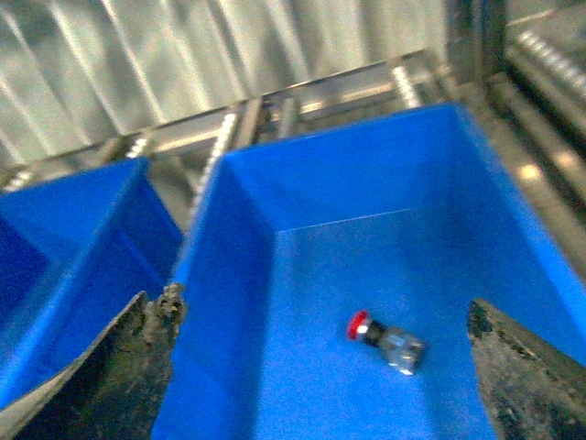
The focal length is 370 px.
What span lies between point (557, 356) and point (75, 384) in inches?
3.72

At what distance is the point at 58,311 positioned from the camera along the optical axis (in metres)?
0.375

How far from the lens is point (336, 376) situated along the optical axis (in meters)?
0.420

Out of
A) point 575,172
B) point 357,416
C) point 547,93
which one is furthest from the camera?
point 547,93

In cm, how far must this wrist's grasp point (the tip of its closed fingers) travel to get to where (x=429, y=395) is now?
34.4

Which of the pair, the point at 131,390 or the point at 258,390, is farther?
the point at 258,390

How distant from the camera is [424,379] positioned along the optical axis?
0.387m

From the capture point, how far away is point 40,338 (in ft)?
1.153

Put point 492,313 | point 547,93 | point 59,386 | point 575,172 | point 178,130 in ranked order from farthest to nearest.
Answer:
point 178,130 → point 547,93 → point 575,172 → point 492,313 → point 59,386

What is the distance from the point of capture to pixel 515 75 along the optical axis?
785 millimetres

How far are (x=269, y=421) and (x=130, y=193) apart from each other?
35.9 centimetres

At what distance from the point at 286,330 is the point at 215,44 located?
773mm

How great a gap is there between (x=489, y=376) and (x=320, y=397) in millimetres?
359

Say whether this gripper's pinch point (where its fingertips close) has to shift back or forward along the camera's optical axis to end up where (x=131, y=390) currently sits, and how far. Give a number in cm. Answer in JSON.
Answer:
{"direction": "back", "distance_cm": 2.6}

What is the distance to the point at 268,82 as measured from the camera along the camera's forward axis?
3.156 feet

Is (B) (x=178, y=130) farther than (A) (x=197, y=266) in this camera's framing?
Yes

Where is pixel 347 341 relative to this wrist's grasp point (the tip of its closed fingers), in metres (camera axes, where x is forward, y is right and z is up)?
(0.345, 0.059, -0.121)

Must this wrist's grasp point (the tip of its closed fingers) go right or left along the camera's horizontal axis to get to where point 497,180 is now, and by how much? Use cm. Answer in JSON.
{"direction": "right", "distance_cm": 19.1}

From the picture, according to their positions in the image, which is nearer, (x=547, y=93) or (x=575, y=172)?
(x=575, y=172)

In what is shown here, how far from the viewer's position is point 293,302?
0.514 m

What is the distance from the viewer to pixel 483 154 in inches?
15.27

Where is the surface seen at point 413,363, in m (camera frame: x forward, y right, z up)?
(0.394, 0.131, -0.151)

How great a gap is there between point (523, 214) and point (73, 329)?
0.461 m

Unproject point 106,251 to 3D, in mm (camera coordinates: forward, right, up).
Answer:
(466, -239, -35)

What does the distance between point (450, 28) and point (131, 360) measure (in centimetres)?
91.6

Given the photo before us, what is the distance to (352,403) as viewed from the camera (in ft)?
1.290

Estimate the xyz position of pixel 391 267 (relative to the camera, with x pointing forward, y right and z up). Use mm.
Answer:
(510, 138, -60)
